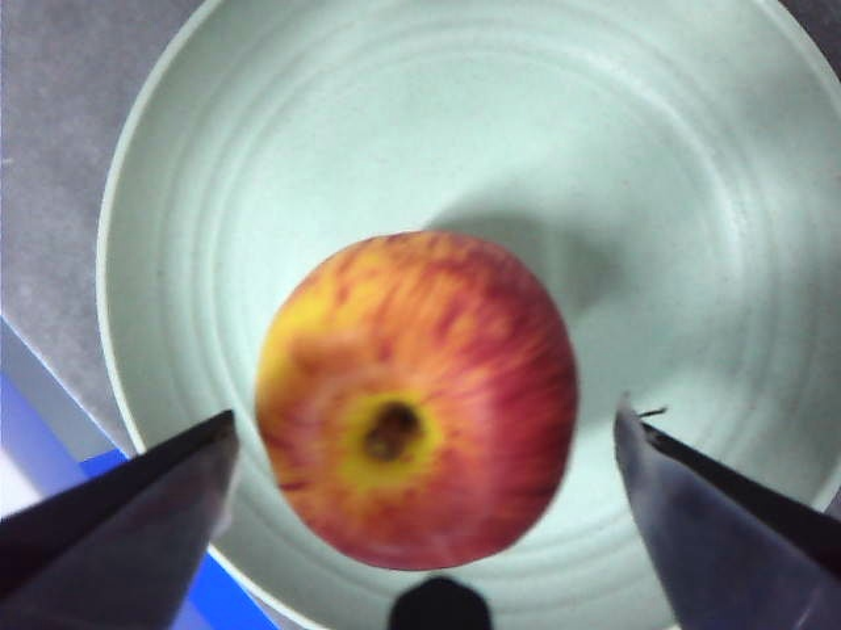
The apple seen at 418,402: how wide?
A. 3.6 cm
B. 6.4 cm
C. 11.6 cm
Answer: B.
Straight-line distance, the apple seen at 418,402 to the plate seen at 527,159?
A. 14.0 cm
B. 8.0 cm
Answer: B.
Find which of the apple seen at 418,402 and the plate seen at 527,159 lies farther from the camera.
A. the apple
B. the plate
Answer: B.
